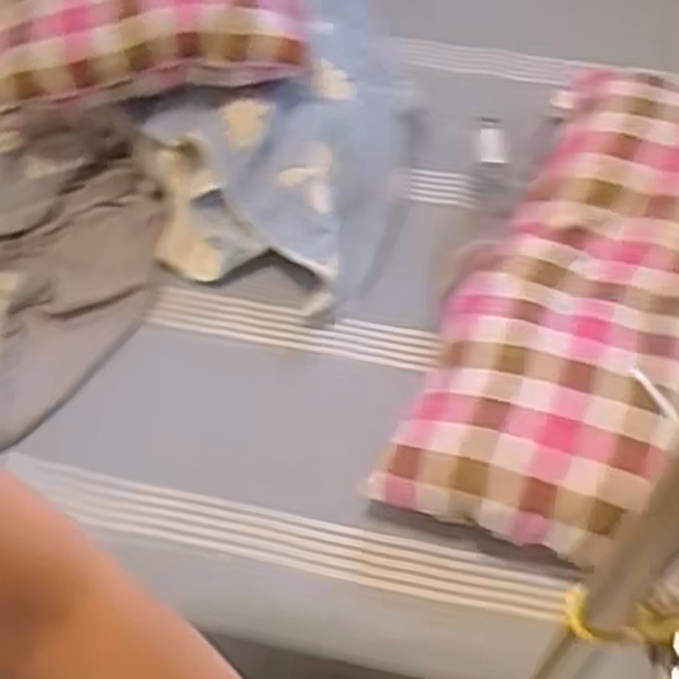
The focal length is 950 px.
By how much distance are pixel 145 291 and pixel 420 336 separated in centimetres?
31.8

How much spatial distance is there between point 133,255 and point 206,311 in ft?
0.373

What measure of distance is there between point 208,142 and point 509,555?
21.72 inches

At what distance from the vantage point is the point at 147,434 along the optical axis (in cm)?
121.9

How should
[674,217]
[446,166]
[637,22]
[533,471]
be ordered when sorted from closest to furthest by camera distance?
1. [533,471]
2. [674,217]
3. [446,166]
4. [637,22]

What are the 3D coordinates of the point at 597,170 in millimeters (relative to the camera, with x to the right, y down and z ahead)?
(287, -188, 1050)

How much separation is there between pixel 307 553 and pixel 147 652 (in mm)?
526

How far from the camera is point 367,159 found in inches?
45.64

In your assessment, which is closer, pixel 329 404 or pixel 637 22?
pixel 329 404

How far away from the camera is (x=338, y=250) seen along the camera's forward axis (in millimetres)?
1054

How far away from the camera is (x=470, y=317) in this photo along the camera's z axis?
3.210 feet

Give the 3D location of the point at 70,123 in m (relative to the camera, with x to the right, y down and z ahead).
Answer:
(-0.334, -0.268, 1.166)

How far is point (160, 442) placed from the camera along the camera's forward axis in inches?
47.49

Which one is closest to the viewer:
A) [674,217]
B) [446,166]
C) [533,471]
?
[533,471]

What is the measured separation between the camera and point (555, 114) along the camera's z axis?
1142mm

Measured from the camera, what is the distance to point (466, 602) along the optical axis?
0.920m

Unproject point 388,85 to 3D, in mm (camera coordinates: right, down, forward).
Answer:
(61, -313, 1156)

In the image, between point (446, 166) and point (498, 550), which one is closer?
point (498, 550)

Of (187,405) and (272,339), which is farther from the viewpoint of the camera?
(187,405)

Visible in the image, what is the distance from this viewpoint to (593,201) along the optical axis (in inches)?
41.01

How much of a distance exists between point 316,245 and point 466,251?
0.544ft

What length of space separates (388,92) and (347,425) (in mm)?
412

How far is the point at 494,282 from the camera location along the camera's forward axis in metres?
0.998
